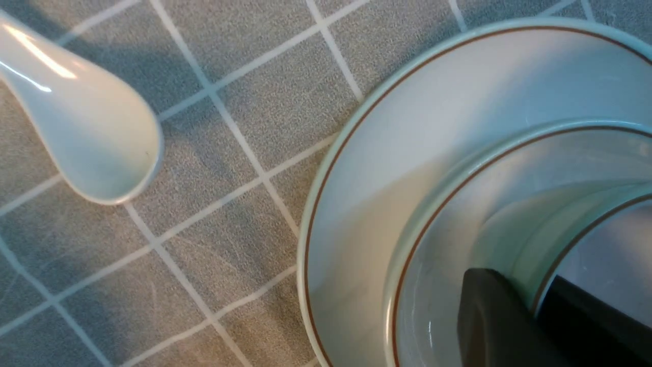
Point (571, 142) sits 16.9 cm from the camera.
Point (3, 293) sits 17.1 cm from the camera.
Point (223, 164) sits 17.3 cm from the camera.
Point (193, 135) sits 16.8 cm from the camera.
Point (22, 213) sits 16.6 cm from the camera.
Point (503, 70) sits 16.7 cm from the camera.
